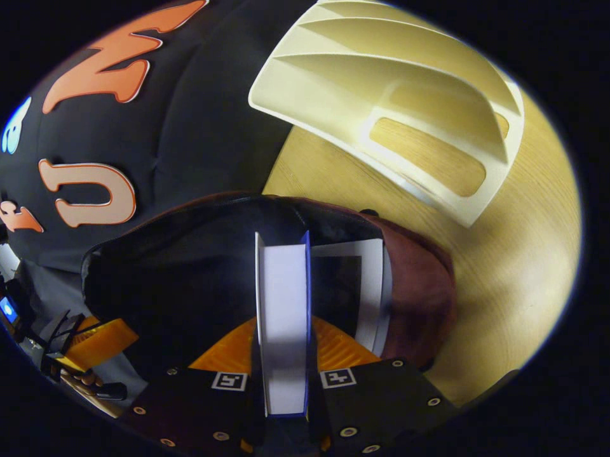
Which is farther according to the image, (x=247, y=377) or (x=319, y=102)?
(x=319, y=102)

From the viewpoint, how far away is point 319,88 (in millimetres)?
195

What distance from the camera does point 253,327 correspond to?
0.119 meters

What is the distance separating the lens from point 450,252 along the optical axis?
0.577 feet

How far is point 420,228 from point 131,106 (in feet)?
1.705

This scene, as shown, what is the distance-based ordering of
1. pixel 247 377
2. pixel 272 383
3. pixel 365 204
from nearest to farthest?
pixel 247 377 < pixel 272 383 < pixel 365 204

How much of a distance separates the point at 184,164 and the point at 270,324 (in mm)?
431

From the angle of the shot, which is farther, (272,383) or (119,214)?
(119,214)

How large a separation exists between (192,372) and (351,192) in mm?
297

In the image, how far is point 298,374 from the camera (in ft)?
0.309

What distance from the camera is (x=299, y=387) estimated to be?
92mm

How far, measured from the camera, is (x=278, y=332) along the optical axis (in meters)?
0.104

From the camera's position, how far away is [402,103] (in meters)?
0.210

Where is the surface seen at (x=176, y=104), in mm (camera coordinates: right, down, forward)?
(-230, -277, 261)

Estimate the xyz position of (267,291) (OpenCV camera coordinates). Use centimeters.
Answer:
(-2.1, 4.1, 11.2)

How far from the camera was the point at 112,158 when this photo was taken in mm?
259

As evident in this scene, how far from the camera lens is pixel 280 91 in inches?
7.11

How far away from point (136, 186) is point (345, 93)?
1.579 ft

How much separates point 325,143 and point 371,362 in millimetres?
376

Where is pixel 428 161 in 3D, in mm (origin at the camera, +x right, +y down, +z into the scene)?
(146, -87, 193)

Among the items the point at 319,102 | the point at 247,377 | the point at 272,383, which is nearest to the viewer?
the point at 247,377

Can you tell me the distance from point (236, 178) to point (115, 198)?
329mm

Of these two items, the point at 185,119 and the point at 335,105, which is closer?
the point at 335,105
